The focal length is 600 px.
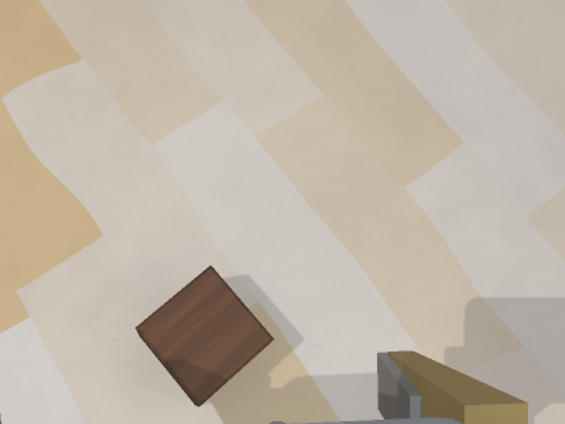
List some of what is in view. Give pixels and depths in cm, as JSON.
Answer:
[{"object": "cube", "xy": [204, 336], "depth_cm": 23.7}]

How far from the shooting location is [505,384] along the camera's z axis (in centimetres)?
29.5

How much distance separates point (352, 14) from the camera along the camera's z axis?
13.41 inches

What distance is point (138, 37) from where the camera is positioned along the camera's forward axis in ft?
1.028

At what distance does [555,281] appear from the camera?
0.315 meters

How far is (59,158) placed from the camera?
0.286 meters

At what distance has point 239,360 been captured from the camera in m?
0.236

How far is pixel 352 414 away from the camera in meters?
0.278

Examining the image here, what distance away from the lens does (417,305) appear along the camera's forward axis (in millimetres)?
298
